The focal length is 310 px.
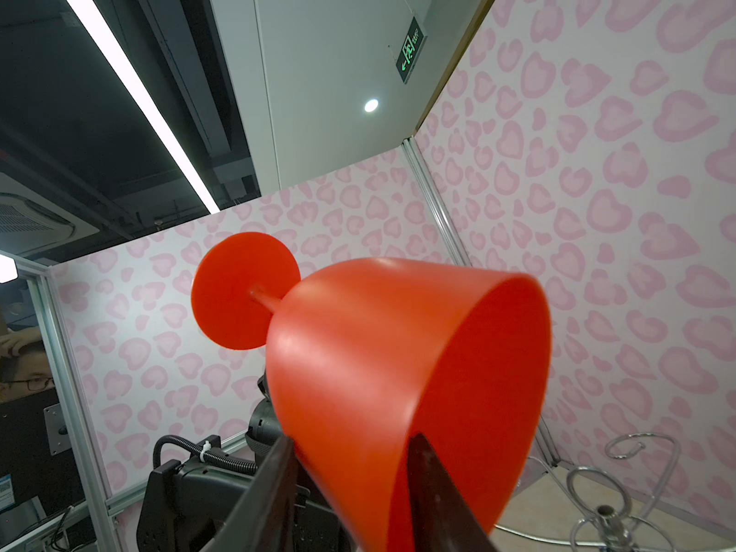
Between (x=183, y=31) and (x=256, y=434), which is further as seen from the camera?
(x=183, y=31)

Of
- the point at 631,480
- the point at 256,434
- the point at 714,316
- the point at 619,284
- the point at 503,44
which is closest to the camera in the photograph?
the point at 256,434

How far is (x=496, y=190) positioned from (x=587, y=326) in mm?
337

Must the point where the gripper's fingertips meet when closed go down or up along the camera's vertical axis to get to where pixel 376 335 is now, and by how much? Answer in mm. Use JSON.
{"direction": "up", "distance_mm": 36}

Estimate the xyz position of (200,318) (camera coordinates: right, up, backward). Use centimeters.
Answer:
(-10.1, -2.4, -17.9)

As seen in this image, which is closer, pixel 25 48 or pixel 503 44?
pixel 503 44

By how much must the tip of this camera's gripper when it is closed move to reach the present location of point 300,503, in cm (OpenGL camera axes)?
(-5.9, -15.4, -19.9)

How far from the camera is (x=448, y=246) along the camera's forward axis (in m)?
0.945

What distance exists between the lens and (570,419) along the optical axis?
77.9cm

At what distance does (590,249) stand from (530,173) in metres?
0.183

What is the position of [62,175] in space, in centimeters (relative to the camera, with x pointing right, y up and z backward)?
(-226.2, 69.3, -214.3)

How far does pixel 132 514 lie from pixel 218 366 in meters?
0.331

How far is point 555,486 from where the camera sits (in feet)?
2.470

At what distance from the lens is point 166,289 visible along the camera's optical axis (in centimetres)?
76.4

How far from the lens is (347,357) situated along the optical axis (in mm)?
84

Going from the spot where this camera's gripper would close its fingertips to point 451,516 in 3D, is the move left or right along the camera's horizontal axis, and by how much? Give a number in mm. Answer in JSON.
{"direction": "right", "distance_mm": 24}

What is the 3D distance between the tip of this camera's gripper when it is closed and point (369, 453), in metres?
0.027

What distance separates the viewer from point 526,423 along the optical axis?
11.9 centimetres

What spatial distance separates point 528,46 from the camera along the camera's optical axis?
0.586 m

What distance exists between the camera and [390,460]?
67 mm

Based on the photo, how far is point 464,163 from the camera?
823mm

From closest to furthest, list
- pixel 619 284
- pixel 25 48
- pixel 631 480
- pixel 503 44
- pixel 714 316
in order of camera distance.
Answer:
pixel 714 316
pixel 619 284
pixel 503 44
pixel 631 480
pixel 25 48

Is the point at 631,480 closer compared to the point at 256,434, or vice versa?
the point at 256,434

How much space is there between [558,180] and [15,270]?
3.587 ft

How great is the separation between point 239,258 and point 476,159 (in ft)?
2.410

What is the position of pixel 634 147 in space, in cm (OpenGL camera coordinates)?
(40.1, 18.2, -49.5)

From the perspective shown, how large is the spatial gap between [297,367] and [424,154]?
95.5 cm
